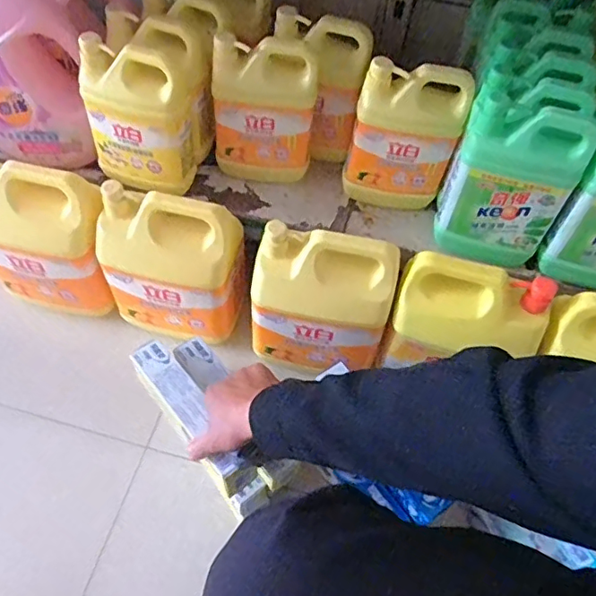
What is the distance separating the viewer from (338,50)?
0.782 m

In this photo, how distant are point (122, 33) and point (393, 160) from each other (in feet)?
1.341

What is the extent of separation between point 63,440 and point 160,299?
0.260 m

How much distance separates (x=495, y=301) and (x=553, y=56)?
337 millimetres

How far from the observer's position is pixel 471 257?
0.825m

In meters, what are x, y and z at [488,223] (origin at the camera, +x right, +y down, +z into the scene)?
(0.264, -0.103, 0.775)

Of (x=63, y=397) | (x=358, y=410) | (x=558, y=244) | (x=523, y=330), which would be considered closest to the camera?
(x=358, y=410)

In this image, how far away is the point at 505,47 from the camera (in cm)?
72.5

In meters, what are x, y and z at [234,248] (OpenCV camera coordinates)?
(-0.090, -0.069, 0.780)

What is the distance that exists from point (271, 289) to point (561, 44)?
504mm

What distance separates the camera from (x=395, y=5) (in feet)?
2.956

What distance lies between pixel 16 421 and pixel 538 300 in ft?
2.484

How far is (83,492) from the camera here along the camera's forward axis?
78.7 centimetres

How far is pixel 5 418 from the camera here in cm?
82.4

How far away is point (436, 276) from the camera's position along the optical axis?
2.305ft

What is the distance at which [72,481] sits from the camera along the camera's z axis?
793 millimetres

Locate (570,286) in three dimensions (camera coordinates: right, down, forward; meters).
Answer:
(0.392, -0.016, 0.805)

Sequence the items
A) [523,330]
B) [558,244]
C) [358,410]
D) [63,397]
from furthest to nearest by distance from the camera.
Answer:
[63,397] > [558,244] > [523,330] > [358,410]

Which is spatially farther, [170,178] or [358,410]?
[170,178]

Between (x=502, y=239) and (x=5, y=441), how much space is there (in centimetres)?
77.8

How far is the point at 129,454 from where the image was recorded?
81.4 centimetres

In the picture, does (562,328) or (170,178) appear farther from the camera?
(170,178)
